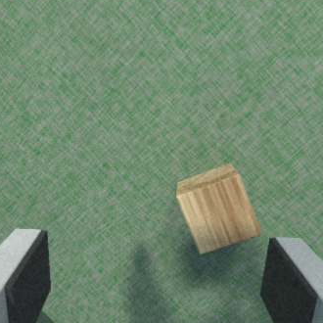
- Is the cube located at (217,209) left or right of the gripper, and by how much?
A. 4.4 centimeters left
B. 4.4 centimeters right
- B
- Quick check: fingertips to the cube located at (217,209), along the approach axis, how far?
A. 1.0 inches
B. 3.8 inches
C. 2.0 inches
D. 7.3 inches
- B
